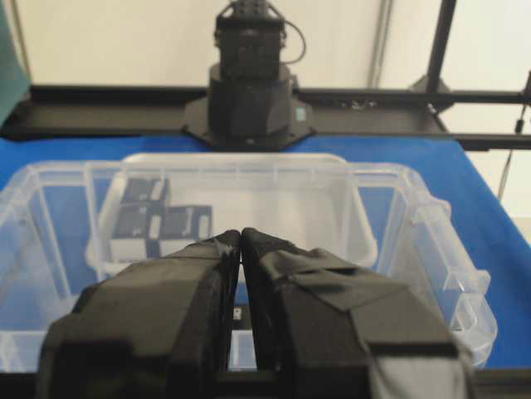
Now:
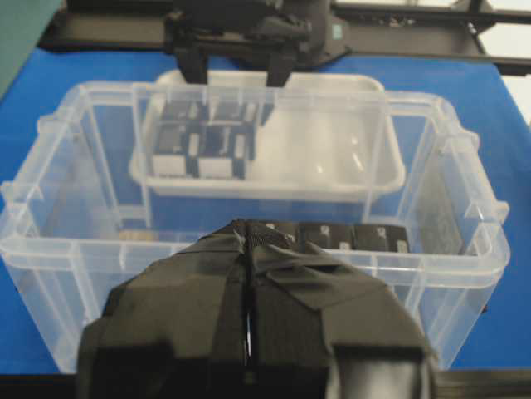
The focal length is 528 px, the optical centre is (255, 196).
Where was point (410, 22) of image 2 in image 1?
[371, 104]
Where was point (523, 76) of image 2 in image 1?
[486, 150]
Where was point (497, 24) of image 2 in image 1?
[456, 104]
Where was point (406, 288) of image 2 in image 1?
hidden
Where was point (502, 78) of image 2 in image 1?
[466, 153]
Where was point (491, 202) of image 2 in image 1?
[470, 270]
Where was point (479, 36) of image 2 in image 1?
[440, 115]
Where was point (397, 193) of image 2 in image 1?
[371, 269]
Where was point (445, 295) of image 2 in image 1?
hidden
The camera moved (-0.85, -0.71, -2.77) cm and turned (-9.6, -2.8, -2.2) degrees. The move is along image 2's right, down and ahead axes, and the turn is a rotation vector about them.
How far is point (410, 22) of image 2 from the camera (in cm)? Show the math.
Match in image 1: (371, 104)
Lens distortion: small
Corrected for the turn = (371, 104) rotated by (9.6, 2.8, 2.2) degrees = (410, 13)
Parallax in y = 13 - 22 = -9 px, too small to triangulate
Depth by eye ≈ 96.0 cm
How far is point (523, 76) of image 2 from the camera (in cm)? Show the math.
Match in image 1: (486, 150)
Lens distortion: small
Corrected for the turn = (486, 150) rotated by (9.6, 2.8, 2.2) degrees = (528, 67)
Parallax in y = 67 - 76 = -9 px, too small to triangulate
Depth by eye ≈ 86.2 cm
